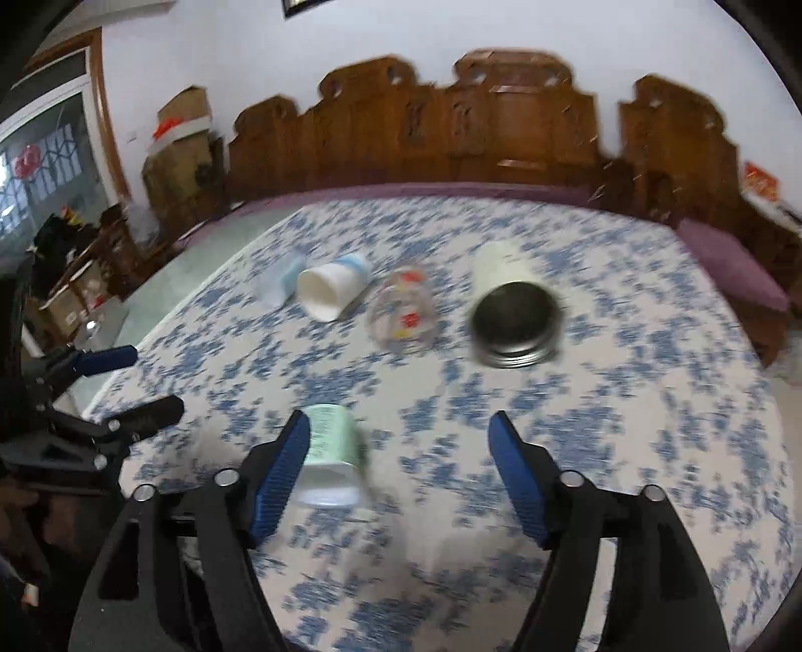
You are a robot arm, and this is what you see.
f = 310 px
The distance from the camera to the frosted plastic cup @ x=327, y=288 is 13.7 inches.
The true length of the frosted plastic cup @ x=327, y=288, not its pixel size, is 3.8 inches.
